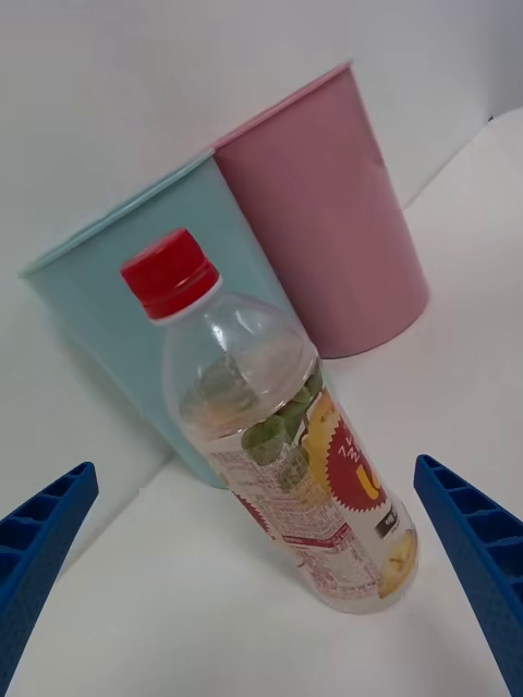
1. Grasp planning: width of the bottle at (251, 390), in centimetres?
5.9cm
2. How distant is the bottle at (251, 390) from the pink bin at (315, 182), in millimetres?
225mm
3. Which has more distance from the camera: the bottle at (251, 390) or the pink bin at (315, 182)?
the pink bin
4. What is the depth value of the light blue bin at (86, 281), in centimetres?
24.5cm
